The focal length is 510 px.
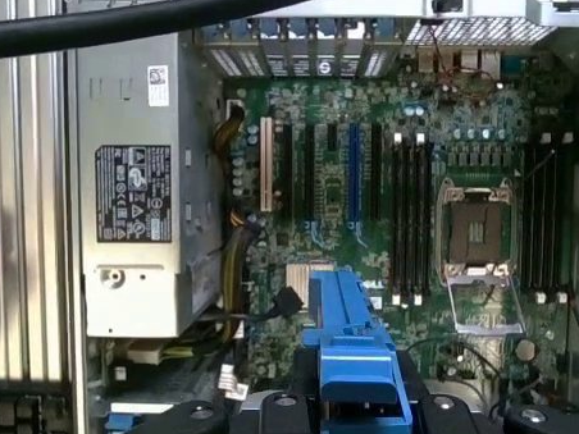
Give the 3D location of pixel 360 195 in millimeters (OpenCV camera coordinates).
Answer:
(67, -20, 474)

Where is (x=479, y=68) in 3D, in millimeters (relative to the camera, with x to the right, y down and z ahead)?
(168, -131, 437)

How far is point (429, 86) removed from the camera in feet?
1.53

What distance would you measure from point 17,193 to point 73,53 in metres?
0.24

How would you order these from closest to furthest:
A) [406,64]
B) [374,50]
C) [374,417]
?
[374,417], [374,50], [406,64]

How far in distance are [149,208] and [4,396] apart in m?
0.31

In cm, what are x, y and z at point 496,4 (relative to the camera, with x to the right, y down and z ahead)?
(13.2, -13.5, 31.5)

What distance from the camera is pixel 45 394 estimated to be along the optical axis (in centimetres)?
50.8

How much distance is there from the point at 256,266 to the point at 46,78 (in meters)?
0.28

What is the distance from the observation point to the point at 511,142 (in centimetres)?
46.5

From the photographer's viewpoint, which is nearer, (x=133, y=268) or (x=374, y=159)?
(x=133, y=268)

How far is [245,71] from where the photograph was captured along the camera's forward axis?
447mm

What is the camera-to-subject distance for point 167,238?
0.34m

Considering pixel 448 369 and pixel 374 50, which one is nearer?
pixel 374 50

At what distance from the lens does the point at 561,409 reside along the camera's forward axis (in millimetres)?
466

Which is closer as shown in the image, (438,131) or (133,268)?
(133,268)

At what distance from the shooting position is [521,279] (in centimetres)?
46.8

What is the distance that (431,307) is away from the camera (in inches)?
18.85

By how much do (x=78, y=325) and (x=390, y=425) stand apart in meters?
0.29

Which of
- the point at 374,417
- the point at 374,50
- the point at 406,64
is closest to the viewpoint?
the point at 374,417

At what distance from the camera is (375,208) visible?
46.9 centimetres

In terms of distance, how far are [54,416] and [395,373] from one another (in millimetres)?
478

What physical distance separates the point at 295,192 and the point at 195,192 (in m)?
0.12
